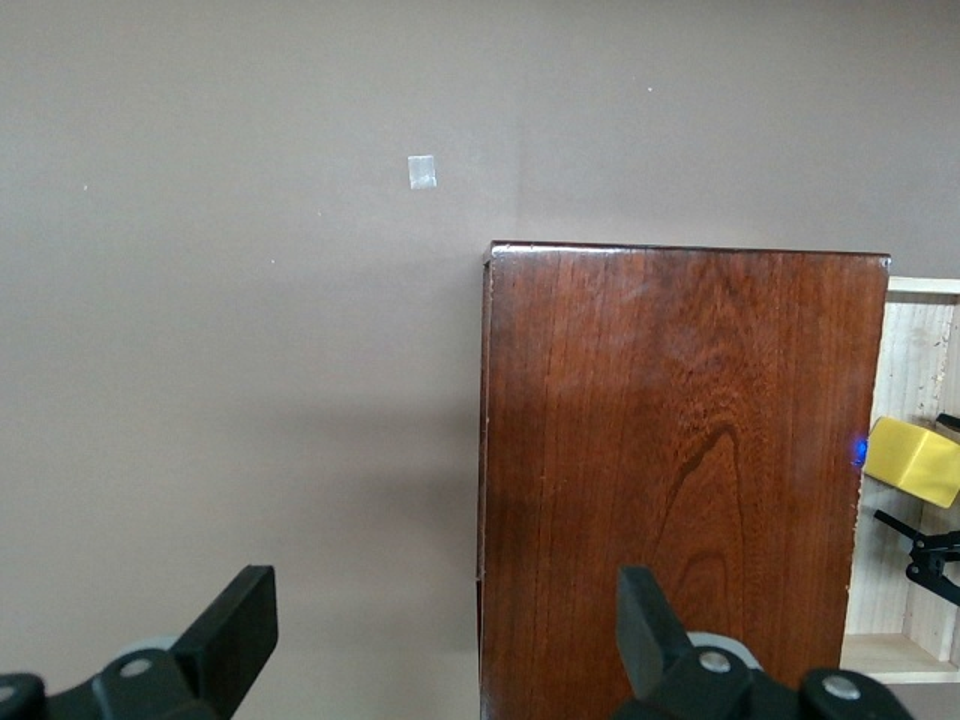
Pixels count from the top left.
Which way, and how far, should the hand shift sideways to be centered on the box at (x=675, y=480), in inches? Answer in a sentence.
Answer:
The horizontal offset in the image from the tool tip to the box at (x=675, y=480) is 5.4in right.
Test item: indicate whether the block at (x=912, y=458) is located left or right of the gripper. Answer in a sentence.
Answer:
Compared with the jaws, the block at (x=912, y=458) is off to the right.
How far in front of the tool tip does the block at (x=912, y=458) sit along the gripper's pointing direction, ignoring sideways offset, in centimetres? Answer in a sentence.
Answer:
The axial distance from the jaws to the block at (x=912, y=458) is 27.2cm.
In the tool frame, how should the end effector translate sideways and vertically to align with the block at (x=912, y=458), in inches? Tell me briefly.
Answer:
Move 13.2in right and 1.2in down.
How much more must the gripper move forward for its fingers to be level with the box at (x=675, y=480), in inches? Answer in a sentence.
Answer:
In the gripper's forward direction, the gap from the tips to the box at (x=675, y=480) measures 8.6in.
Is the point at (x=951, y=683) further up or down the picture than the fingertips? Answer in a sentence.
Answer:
In the picture, the point at (x=951, y=683) appears further down.
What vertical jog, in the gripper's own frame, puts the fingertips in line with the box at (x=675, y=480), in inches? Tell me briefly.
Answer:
Move the gripper 1.3in down.
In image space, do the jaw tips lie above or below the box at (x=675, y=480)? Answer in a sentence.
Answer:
The jaw tips appear below the box at (x=675, y=480) in the picture.
